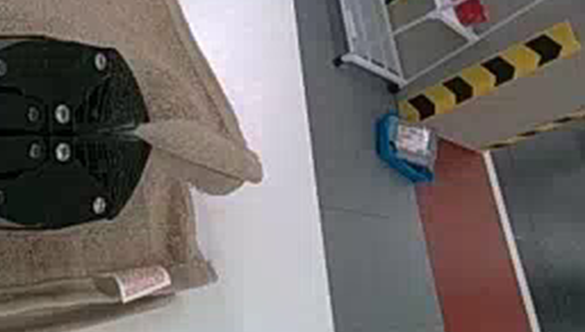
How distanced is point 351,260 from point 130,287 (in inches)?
59.88

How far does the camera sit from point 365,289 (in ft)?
5.646

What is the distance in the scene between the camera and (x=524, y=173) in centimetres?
327.8

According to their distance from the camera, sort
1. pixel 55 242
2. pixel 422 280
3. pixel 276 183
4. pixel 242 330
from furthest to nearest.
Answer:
pixel 422 280, pixel 276 183, pixel 242 330, pixel 55 242

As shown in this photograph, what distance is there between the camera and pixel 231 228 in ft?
1.159

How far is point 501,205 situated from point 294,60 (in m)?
2.663

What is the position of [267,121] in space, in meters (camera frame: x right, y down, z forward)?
(-0.021, -0.038, 0.414)

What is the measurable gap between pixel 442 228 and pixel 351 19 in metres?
1.029

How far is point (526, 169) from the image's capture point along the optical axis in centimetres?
336.6

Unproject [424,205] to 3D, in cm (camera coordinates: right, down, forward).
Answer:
(59.0, 17.6, 220.0)

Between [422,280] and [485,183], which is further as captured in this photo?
[485,183]

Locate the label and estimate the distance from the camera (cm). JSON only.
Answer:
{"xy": [142, 285], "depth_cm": 26.5}

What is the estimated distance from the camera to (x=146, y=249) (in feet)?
0.960

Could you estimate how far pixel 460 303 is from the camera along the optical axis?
2129 millimetres

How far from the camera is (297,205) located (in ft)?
1.327

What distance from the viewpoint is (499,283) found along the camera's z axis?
2.454 metres

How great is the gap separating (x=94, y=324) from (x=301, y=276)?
163mm

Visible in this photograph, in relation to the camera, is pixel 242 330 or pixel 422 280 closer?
pixel 242 330
